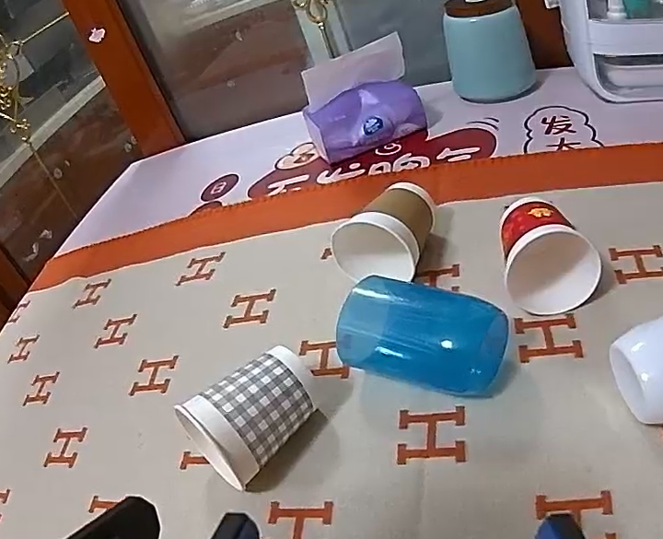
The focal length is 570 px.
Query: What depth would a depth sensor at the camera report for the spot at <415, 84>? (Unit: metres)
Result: ~0.874 m
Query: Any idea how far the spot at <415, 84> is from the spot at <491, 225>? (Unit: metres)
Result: ~0.453 m
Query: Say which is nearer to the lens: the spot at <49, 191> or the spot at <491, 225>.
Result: the spot at <491, 225>
